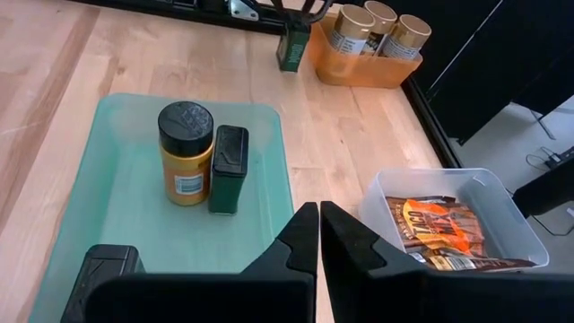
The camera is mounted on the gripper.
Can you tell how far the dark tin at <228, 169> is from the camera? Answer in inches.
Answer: It's roughly 10.1 inches from the lens.
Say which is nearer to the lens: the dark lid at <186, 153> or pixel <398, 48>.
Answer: The dark lid at <186, 153> is the nearer one.
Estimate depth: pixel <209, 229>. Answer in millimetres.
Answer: Its depth is about 305 millimetres.
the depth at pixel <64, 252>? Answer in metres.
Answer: Approximately 0.212 metres.
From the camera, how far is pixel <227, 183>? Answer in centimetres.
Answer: It's roughly 26.5 centimetres from the lens.
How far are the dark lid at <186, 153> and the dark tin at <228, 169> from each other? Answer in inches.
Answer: Straight line: 1.5 inches.
